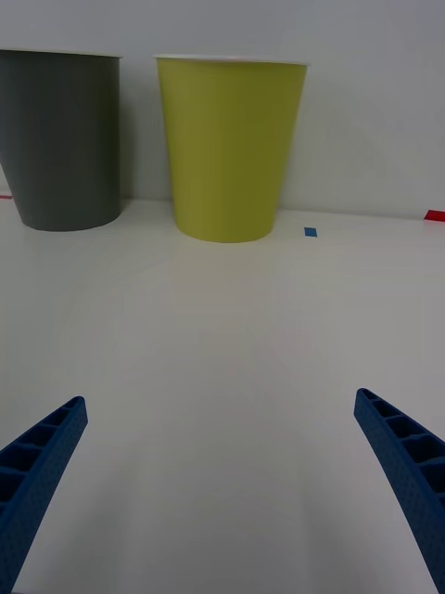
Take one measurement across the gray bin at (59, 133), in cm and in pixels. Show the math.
Actual size ≈ 23.1 cm
Edge pixels: (60, 53), (60, 230)
Apparent size = 230 - 53 = 177 px
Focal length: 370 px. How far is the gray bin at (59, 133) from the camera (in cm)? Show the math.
Distance = focal length · actual size / apparent size = 370 · 23.1 / 177 = 48.3 cm
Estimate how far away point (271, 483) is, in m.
0.229
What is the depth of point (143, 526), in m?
0.204
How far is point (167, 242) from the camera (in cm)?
53.5
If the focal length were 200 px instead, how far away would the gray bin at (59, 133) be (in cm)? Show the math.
Distance = focal length · actual size / apparent size = 200 · 23.1 / 177 = 26.1 cm
